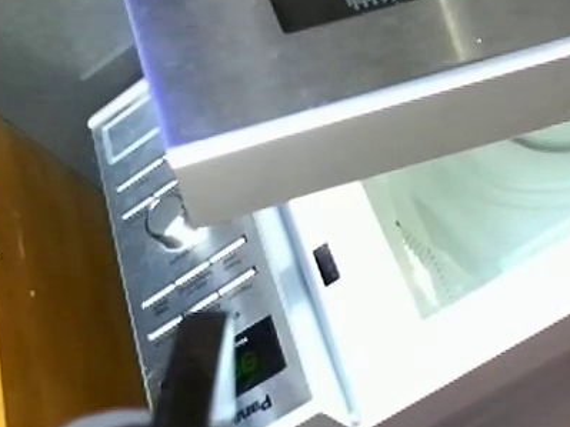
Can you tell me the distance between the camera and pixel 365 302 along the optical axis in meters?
0.509

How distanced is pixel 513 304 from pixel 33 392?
237 mm

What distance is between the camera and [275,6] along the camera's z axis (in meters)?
0.366

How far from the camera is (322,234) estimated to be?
53.9 centimetres

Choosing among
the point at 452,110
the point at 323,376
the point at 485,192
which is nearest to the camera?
the point at 452,110

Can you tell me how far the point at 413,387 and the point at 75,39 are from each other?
0.299 m

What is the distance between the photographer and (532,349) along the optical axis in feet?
1.514

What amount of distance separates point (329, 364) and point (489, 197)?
0.280m

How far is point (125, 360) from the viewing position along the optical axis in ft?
1.999

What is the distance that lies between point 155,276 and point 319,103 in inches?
10.05

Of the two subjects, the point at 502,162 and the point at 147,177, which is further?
the point at 502,162

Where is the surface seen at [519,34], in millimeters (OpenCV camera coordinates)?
(75, -57, 335)

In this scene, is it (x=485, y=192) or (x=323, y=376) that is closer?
(x=323, y=376)

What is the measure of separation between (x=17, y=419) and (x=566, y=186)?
41.4 centimetres

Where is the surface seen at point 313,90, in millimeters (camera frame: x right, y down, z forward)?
(9, -39, 332)

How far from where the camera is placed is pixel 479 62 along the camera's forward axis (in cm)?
33.1

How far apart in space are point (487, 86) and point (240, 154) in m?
0.081

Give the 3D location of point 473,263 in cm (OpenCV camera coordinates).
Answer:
(12.5, 3.3, 68.9)

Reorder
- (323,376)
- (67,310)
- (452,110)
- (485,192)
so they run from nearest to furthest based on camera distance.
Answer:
(452,110), (323,376), (67,310), (485,192)

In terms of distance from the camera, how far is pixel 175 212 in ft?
1.835

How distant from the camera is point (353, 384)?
48.7 centimetres

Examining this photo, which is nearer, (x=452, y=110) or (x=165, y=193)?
(x=452, y=110)

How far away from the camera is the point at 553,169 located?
733mm
